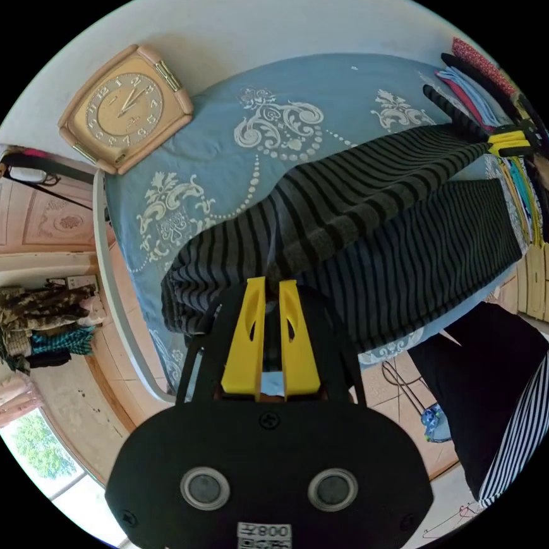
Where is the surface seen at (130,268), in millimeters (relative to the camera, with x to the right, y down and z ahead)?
(-471, -26, 468)

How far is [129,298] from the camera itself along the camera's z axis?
1128mm

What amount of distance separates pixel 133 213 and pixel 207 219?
0.310 meters

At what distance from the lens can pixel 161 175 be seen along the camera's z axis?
1.467 feet

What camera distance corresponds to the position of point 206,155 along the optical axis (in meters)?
0.425

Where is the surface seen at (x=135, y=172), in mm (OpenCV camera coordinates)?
(-494, -376, 460)

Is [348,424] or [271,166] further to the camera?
[271,166]

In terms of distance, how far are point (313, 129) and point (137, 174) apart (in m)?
0.589

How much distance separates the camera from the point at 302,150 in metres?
0.377

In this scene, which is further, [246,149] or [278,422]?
[246,149]

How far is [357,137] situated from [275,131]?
8.40 inches

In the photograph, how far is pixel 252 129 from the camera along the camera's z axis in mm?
393

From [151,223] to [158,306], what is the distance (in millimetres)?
253

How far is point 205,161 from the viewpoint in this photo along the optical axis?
42.6 centimetres

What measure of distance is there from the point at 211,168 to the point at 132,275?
41.1cm

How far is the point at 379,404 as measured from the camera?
98.2 cm

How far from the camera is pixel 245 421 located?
4.4cm

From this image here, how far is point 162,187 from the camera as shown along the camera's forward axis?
0.449 m

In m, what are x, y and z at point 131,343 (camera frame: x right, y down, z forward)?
(-0.414, 0.194, 0.387)

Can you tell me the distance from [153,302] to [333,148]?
65.7cm

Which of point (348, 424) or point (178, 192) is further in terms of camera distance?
point (178, 192)
